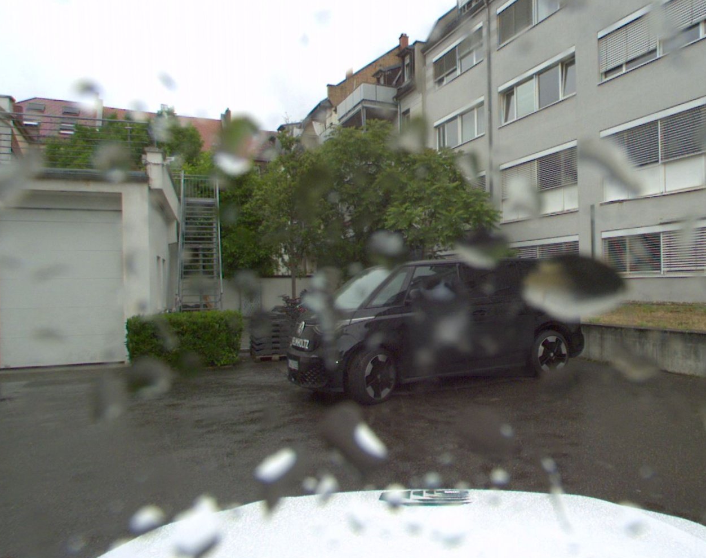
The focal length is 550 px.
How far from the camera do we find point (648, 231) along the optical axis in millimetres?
14530

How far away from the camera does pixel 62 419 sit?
12.5 meters

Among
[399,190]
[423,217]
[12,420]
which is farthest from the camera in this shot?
[423,217]

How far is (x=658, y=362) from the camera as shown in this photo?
8.14 metres

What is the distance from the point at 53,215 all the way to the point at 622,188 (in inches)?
583

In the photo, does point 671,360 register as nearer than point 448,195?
Yes

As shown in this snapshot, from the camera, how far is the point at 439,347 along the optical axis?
751 centimetres

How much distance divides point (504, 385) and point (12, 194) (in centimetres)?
1070

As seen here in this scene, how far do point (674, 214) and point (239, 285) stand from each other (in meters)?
16.9

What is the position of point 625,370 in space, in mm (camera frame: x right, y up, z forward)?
(4393, -1450, 8284)

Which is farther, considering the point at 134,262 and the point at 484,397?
the point at 134,262

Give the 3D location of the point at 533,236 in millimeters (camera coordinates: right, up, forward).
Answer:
(6628, 1525, 19184)

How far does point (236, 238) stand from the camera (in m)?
23.1

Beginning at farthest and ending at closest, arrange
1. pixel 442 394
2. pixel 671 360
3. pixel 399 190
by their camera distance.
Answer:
pixel 399 190 > pixel 671 360 > pixel 442 394

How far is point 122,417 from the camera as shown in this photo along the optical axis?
1242cm

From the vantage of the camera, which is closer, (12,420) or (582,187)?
(12,420)

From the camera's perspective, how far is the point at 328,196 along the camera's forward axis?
804 inches

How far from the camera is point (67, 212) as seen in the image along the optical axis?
41.6 feet

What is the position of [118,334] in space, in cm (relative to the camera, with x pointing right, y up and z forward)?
(-510, -121, 1287)

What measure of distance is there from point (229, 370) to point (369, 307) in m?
4.70

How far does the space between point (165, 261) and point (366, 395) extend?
11.6 metres

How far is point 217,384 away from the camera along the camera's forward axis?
10.8 m

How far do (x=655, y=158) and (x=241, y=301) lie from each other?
641 inches
